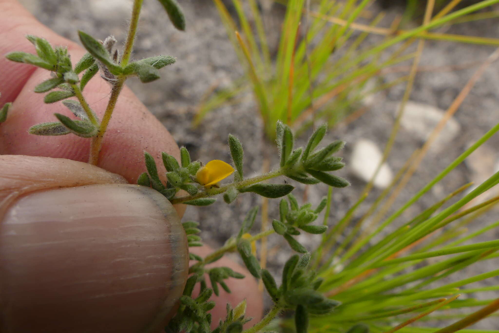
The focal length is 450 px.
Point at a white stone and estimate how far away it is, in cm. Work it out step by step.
Location: (427, 123)
Endpoints: (397, 107), (454, 137)
Span in pixels = sqrt((454 - 397)**2 + (137 - 107)**2) = 64 px
Physical span ~ 1.7 cm
Distance from the camera = focal length * physical span / span in pixels = 450 * 1.7 / 64 = 12.0 cm
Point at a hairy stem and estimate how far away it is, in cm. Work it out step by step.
Location: (227, 186)
Endpoints: (171, 203), (283, 171)
Span in pixels = sqrt((283 - 171)**2 + (203 - 171)**2) = 116 px
Physical span ~ 1.4 cm
Distance from the camera = focal length * physical span / span in pixels = 450 * 1.4 / 116 = 5.4 cm
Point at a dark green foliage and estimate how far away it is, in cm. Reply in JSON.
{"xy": [99, 52], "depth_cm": 4.6}
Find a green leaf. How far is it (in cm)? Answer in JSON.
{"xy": [269, 190], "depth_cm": 5.2}
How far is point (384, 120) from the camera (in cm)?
12.2
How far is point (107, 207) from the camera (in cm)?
5.1
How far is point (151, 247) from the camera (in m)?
0.052
